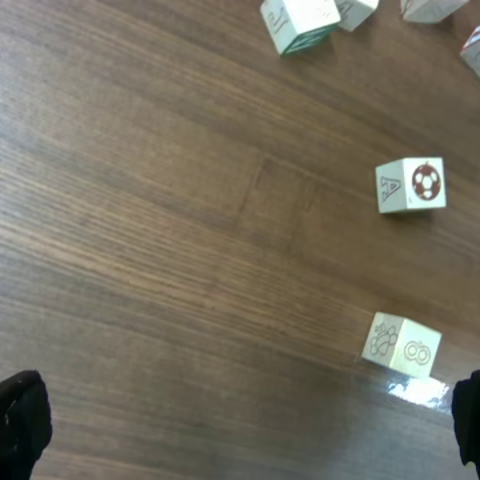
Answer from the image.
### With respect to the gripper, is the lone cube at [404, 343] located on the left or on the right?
Right!

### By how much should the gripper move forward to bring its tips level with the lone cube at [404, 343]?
126 mm ahead.

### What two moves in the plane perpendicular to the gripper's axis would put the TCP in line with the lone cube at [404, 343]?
The gripper should go 85 mm to the right and 90 mm down.

